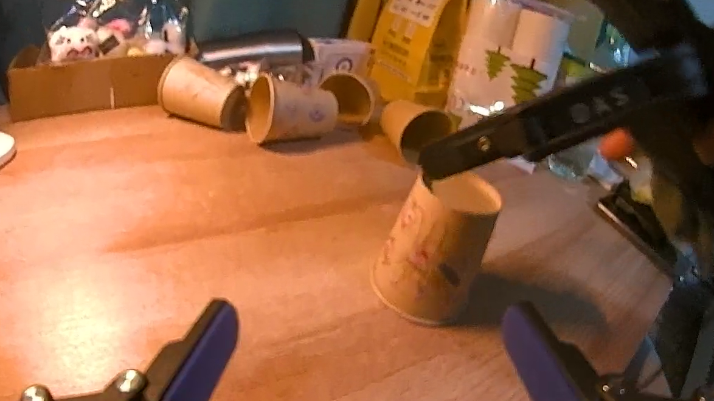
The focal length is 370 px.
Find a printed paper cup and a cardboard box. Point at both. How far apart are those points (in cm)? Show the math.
Printed paper cup: at (434, 256), depth ≈ 21.0 cm
Cardboard box: at (84, 82), depth ≈ 32.4 cm
Offset across the image ≈ 40.7 cm
Depth offset = 32.4 - 21.0 = 11.4 cm
Total distance = sqrt(offset across the image^2 + depth offset^2) = sqrt(40.7^2 + 11.4^2) = 42.3 cm
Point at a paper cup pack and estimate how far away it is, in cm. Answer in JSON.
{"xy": [510, 58], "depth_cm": 43.8}
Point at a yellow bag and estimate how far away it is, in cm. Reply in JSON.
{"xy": [419, 22], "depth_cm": 49.2}
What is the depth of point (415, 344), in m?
0.217
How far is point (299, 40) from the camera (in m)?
0.494
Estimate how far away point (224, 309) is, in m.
0.105
